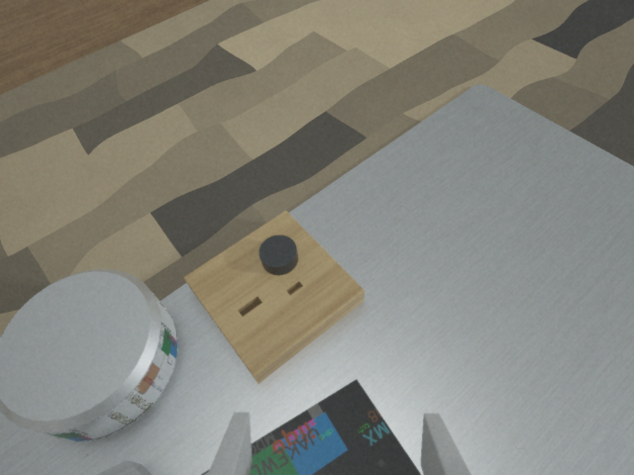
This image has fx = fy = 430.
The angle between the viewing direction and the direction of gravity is 34°.
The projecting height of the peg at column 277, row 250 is 1.0 cm.
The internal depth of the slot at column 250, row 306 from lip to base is 0.9 cm.
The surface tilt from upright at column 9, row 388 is 90°.
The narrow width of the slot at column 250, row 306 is 0.5 cm.
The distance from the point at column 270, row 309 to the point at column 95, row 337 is 8.9 cm.
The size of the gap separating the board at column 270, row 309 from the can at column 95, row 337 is 1.8 cm.
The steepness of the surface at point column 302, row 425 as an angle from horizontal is 10°.
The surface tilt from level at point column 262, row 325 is 0°.
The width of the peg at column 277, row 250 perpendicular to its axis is 2.2 cm.
